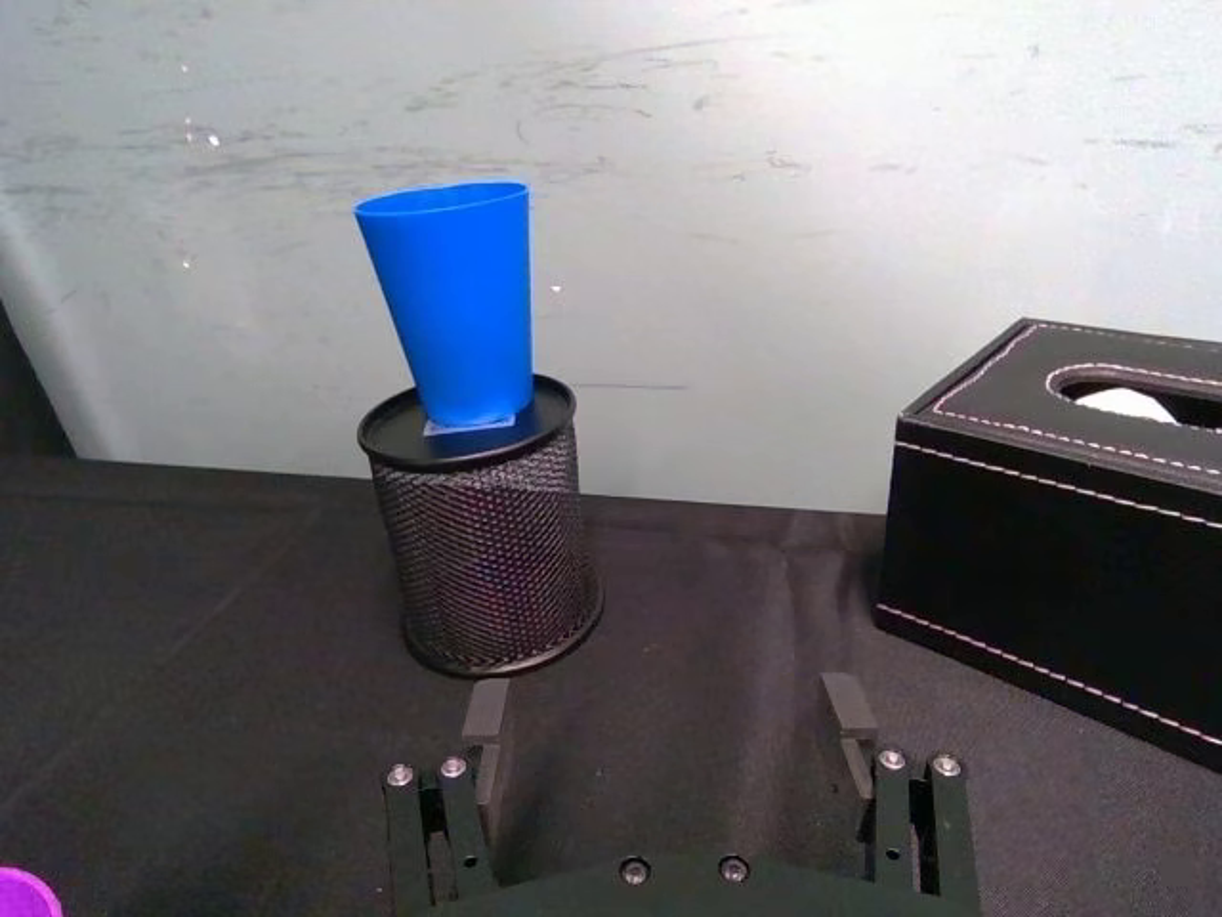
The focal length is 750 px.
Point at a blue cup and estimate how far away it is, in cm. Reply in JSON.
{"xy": [447, 247], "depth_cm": 24.9}
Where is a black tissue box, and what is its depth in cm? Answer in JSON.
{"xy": [1054, 554], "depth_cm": 24.2}
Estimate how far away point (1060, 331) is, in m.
0.323
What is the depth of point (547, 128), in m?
0.588
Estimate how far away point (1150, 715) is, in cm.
24.2
